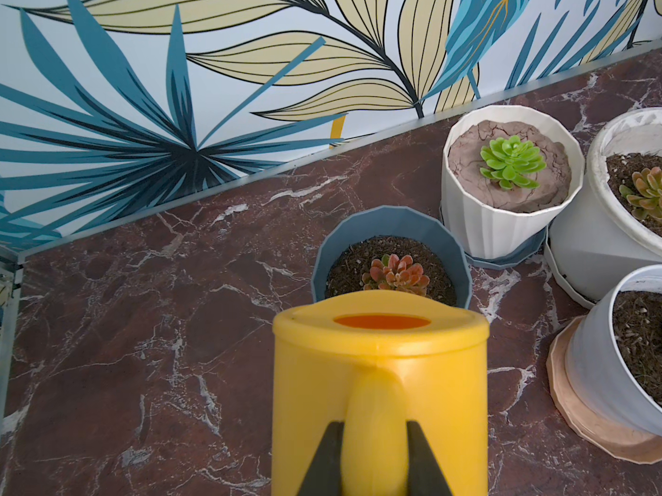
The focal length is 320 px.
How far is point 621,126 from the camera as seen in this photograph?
0.298 metres

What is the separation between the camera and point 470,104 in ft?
1.789

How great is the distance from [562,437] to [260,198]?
49.2 cm

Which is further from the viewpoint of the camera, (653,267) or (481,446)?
(653,267)

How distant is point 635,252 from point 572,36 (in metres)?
0.434

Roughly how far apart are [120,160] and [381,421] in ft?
1.588

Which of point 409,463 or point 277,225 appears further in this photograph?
point 277,225

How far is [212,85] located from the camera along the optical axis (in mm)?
397

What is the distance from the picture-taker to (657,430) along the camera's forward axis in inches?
9.03

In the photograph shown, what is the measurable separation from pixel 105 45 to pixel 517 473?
57.3cm

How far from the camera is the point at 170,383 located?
0.403m

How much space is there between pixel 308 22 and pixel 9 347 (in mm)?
525

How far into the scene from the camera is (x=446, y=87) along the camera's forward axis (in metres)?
0.499

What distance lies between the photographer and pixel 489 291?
384mm

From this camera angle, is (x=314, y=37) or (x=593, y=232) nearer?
(x=593, y=232)

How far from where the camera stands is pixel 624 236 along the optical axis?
272mm

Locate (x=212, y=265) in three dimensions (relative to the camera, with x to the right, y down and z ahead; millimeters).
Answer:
(-163, 24, 476)

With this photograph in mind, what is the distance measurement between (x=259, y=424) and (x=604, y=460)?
0.373m

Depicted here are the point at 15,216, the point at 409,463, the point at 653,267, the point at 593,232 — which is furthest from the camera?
the point at 15,216

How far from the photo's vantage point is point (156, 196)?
19.67 inches

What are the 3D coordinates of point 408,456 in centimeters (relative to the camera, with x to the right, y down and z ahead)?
(1.8, 4.6, 7.1)

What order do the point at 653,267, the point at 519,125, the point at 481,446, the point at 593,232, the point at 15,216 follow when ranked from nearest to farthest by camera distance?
the point at 481,446
the point at 653,267
the point at 593,232
the point at 519,125
the point at 15,216

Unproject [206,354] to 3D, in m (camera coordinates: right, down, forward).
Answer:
(-0.150, 0.124, 0.414)
